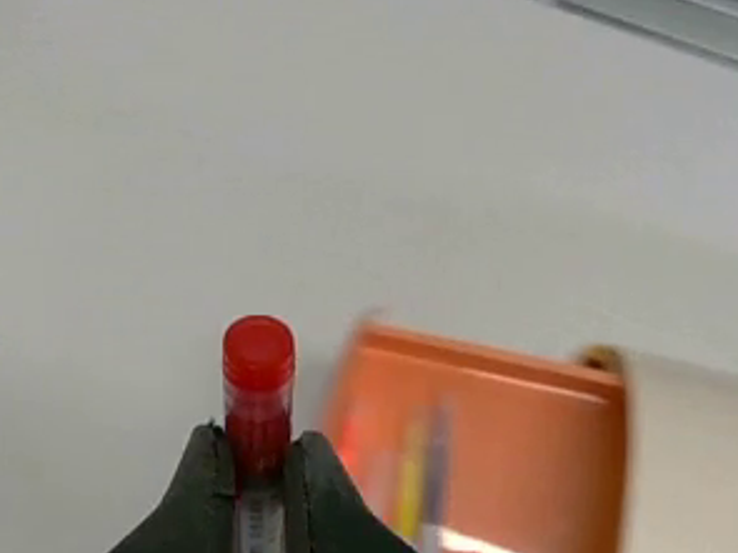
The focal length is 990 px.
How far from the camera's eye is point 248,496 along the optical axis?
137 mm

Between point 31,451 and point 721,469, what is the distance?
1.306 feet

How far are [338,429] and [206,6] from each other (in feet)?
1.213

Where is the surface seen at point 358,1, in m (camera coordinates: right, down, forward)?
(-0.008, -0.178, 0.646)

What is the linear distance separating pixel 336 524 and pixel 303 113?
538 millimetres

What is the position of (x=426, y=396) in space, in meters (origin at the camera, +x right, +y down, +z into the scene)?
(0.022, 0.048, 0.394)

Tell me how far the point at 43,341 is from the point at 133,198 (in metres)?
0.105

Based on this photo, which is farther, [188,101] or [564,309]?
[188,101]

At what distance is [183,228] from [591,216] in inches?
9.71

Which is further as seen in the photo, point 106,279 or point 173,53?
point 173,53

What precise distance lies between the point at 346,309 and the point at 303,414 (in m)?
0.068

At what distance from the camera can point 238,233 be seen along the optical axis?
0.603m

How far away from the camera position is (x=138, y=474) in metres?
0.562

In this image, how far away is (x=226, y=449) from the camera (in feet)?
0.444

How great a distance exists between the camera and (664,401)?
34.7cm

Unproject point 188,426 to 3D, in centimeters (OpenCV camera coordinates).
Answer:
(-10.6, 8.8, 57.0)

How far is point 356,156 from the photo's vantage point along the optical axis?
2.021 ft

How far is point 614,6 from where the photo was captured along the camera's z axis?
2.086 feet

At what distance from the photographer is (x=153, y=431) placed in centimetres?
56.9

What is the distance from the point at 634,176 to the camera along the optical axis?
0.609m
